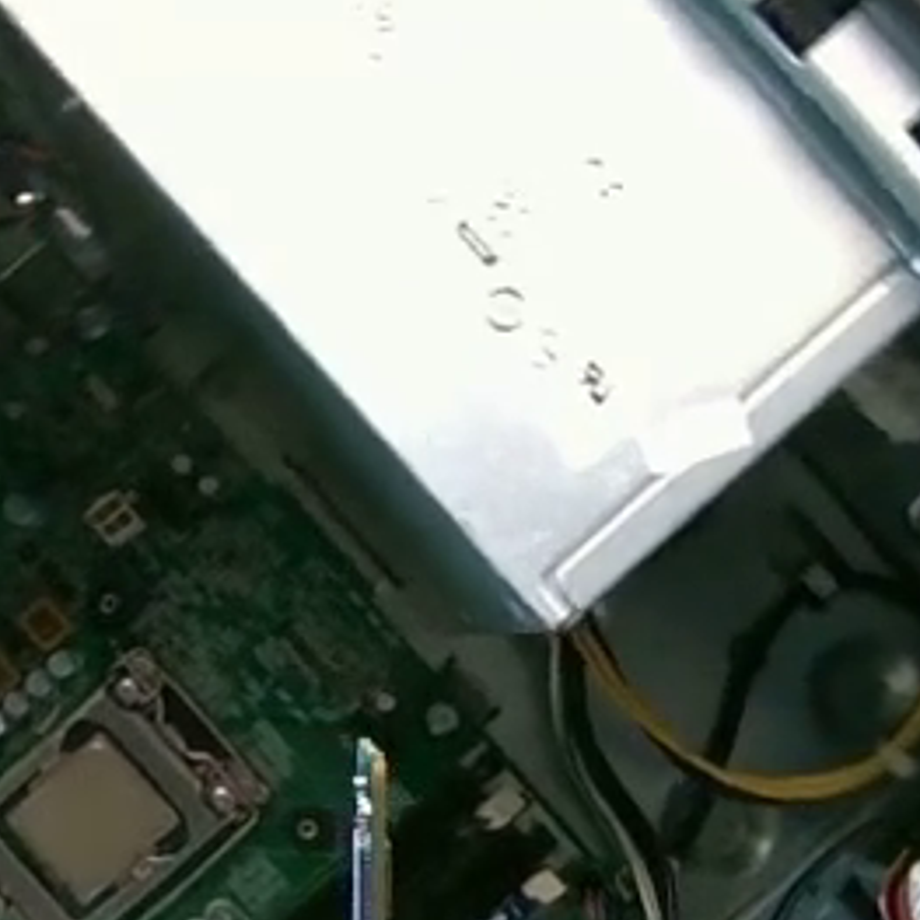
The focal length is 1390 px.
- the CPU socket max extent: 7.0 cm
- the CPU socket_width: 4.8 cm
